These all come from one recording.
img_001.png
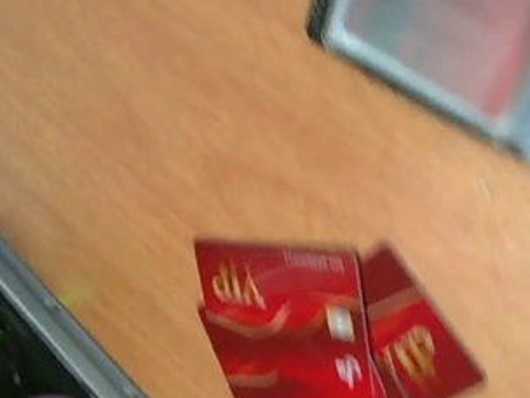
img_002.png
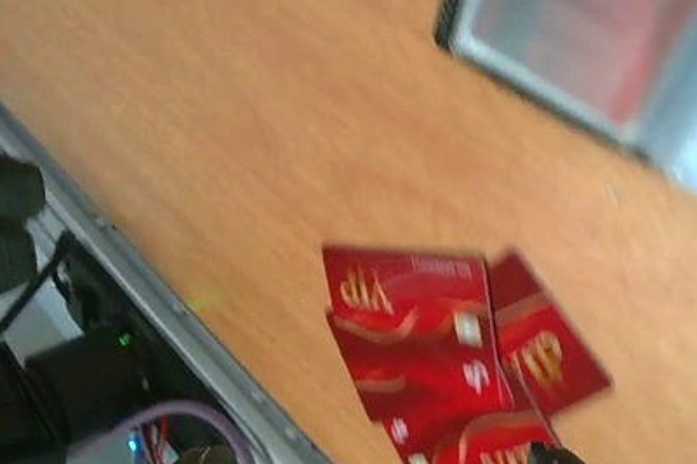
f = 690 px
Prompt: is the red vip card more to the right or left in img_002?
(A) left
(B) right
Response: B

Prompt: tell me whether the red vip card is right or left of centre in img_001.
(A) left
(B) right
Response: B

